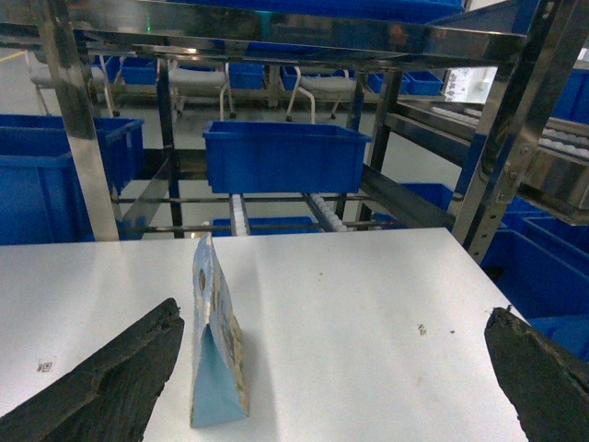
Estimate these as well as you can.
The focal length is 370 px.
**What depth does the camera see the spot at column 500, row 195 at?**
739 millimeters

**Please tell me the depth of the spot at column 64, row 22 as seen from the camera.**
433 millimeters

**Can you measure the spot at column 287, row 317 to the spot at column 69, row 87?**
414 millimeters

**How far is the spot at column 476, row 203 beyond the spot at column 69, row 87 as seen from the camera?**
239 millimeters

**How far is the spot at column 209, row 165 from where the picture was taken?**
1014 millimeters

